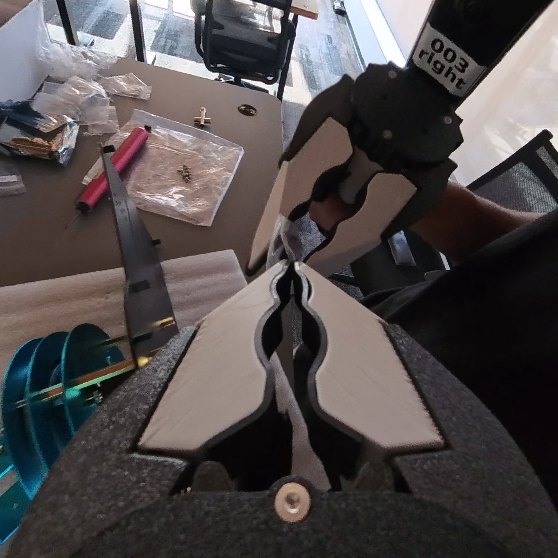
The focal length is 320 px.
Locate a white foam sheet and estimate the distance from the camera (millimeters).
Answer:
[17,313], 313 millimeters

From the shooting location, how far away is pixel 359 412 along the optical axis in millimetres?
68

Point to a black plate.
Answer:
[137,259]

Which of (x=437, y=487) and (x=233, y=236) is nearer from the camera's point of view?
(x=437, y=487)

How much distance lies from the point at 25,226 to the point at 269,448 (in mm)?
349

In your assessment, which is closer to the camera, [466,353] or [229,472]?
[229,472]

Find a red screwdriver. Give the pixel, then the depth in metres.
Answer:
[129,149], 0.453 metres

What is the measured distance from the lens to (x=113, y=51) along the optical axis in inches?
102.00

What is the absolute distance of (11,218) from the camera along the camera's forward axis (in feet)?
1.226

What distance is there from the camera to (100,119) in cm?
48.9

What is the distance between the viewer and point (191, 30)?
10.461 ft

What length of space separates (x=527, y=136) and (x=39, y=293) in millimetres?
2297

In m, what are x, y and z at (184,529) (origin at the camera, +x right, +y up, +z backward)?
(-0.014, -0.038, -0.047)

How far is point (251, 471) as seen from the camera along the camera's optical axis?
0.270 meters

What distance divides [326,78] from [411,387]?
3.840 meters

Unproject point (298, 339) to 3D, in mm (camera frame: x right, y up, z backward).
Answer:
(38, -112, -571)

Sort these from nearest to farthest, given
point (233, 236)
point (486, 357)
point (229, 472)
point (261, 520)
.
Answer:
point (261, 520)
point (229, 472)
point (486, 357)
point (233, 236)

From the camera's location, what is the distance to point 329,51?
3.729 meters

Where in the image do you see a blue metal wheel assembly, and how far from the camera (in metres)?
(50, 376), 0.198 metres

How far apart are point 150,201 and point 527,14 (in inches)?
15.52

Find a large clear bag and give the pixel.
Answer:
(183, 176)

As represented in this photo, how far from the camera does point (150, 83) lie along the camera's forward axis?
582 millimetres
